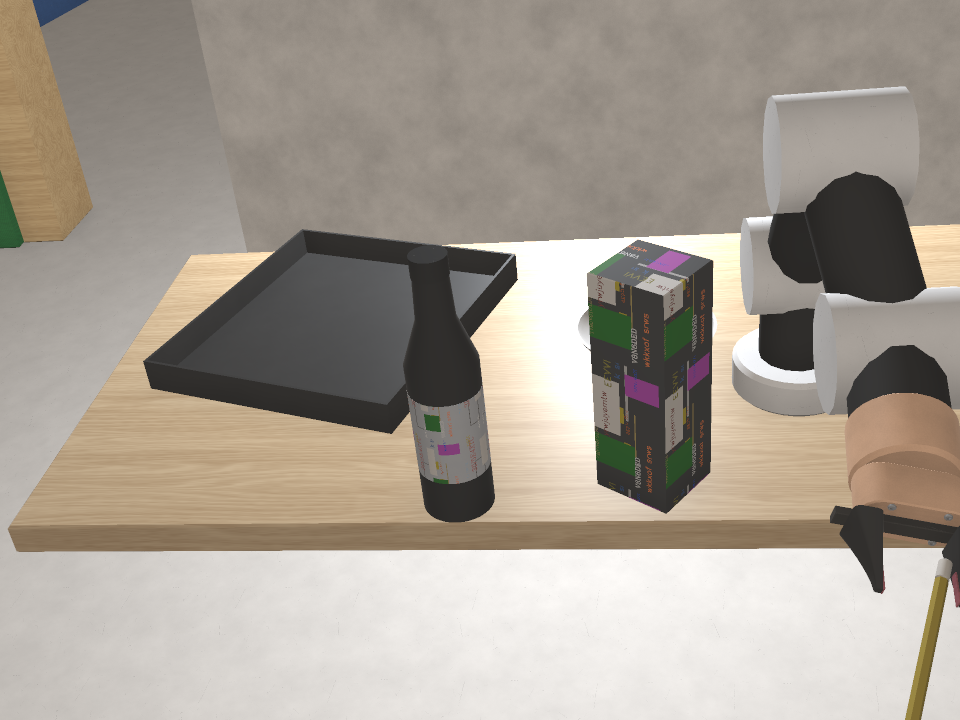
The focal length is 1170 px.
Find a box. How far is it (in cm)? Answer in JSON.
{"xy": [652, 372], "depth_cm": 87.6}
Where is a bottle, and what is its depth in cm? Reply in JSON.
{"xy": [446, 397], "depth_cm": 89.1}
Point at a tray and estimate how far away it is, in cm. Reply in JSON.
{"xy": [322, 329], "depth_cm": 124.2}
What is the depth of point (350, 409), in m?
1.077
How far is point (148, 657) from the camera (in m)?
1.740
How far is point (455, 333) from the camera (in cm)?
88.1
